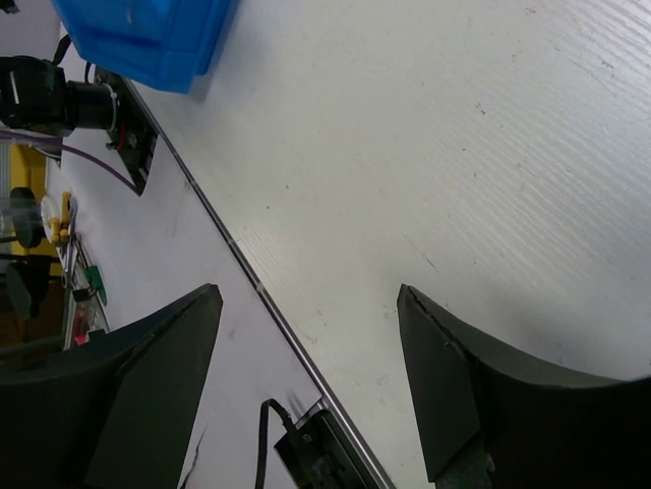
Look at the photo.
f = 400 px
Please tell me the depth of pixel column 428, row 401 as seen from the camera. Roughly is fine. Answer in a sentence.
The camera sees pixel column 428, row 401 at a depth of 11 centimeters.
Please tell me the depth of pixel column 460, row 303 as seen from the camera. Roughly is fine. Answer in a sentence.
The camera sees pixel column 460, row 303 at a depth of 25 centimeters.
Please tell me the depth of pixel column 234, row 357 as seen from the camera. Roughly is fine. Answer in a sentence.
The camera sees pixel column 234, row 357 at a depth of 46 centimeters.
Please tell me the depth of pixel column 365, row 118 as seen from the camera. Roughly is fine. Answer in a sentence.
The camera sees pixel column 365, row 118 at a depth of 28 centimeters.
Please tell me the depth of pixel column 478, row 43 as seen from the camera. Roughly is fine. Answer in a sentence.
The camera sees pixel column 478, row 43 at a depth of 22 centimeters.
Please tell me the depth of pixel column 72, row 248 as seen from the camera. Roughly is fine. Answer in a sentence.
The camera sees pixel column 72, row 248 at a depth of 88 centimeters.
